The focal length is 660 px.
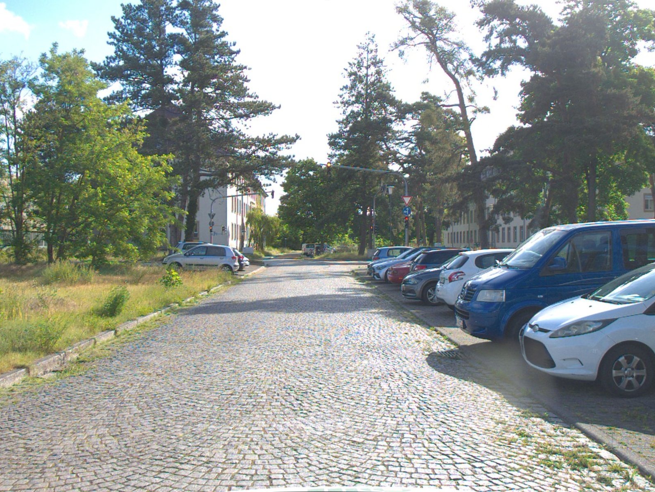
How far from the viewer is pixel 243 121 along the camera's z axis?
2134 inches

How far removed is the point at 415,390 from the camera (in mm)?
7309

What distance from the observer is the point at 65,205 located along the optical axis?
32.0 metres

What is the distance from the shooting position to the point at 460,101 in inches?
2051

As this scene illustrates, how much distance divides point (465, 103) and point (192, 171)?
876 inches

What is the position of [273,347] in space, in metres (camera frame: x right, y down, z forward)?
(-0.82, 1.46, 9.99)

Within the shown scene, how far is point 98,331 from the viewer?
11422mm

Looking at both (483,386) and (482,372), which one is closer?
(483,386)

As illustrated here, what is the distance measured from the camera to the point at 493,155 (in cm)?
3367

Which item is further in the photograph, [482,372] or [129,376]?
[482,372]

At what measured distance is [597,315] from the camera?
294 inches

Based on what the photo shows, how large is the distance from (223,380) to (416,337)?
5.01 meters

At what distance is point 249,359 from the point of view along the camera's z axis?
900cm

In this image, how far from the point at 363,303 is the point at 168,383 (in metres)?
10.9

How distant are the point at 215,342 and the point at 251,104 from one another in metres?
43.8

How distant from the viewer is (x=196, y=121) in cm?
5159

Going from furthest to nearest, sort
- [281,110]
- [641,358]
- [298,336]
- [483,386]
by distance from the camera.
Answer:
[281,110], [298,336], [483,386], [641,358]

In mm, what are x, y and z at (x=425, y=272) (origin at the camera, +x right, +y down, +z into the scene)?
(2689, 698, 18148)

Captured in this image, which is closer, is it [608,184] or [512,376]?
[512,376]

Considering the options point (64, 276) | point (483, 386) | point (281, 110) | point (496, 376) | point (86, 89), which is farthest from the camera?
point (281, 110)

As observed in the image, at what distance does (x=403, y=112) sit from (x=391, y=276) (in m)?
51.5

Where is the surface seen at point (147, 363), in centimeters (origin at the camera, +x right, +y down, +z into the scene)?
(-245, 151, 898)

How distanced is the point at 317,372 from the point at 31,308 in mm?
5778
